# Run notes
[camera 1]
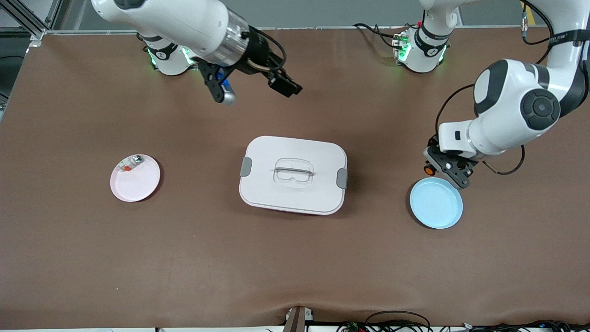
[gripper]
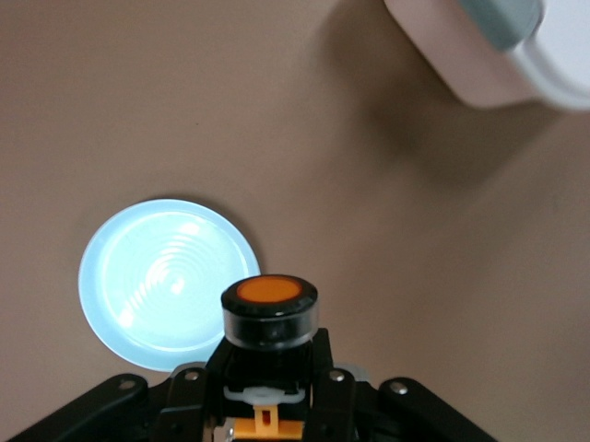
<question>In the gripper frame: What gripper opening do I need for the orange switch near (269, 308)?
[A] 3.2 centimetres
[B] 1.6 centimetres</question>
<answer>[A] 3.2 centimetres</answer>
